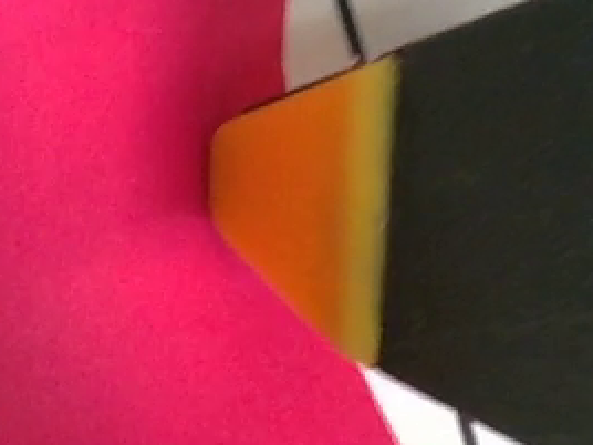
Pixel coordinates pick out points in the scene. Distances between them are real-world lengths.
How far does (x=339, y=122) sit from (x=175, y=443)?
0.172 feet

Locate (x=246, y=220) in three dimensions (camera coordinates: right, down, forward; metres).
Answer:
(-0.007, 0.000, 0.119)

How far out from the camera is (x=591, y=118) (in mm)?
89

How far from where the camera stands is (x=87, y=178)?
115 millimetres

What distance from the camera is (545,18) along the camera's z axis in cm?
8.9

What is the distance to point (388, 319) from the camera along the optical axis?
0.100 m

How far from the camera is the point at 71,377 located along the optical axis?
0.111m

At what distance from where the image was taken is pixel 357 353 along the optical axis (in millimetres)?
102

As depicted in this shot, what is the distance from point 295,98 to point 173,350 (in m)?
0.040

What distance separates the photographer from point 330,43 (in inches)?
5.97

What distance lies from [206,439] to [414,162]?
5.4 centimetres

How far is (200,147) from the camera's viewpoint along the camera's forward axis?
5.08 inches

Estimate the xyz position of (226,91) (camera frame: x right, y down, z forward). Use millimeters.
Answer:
(-11, -19, 133)

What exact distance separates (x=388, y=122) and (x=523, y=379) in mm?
31

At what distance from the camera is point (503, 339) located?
0.096 m

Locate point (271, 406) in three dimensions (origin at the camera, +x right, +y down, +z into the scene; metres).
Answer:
(-0.004, 0.028, 0.134)
